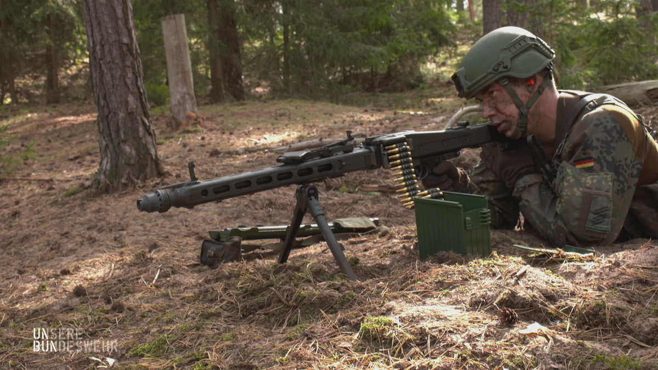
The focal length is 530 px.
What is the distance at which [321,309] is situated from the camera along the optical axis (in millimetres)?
3400

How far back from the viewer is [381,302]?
333cm

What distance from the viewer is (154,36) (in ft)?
49.5

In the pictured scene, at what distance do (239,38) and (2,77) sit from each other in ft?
25.5

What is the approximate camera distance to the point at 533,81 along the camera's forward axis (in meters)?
4.16

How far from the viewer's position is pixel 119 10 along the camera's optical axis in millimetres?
7297

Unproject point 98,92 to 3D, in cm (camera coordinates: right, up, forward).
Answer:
(-320, 128, 736)

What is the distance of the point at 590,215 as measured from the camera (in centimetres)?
383

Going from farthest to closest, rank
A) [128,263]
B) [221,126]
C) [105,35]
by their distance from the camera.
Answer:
[221,126] → [105,35] → [128,263]

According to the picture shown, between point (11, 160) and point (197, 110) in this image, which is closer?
point (11, 160)

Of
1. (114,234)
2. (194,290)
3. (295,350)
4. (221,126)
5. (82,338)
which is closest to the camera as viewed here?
(295,350)

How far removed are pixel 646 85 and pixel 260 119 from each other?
316 inches

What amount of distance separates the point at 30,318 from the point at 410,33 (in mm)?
14852

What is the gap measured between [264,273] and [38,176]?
22.3ft

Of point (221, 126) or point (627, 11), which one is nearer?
point (627, 11)

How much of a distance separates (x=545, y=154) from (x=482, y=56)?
980 millimetres

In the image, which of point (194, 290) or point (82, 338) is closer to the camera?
point (82, 338)

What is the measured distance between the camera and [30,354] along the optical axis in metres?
3.33

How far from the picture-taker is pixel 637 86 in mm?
8953

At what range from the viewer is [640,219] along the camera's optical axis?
14.0 ft

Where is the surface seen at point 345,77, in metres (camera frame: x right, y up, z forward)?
(0.55, 3.67, 17.97)

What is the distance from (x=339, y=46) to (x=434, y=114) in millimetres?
4351

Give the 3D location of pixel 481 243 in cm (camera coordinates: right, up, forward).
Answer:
(114, -43, 396)
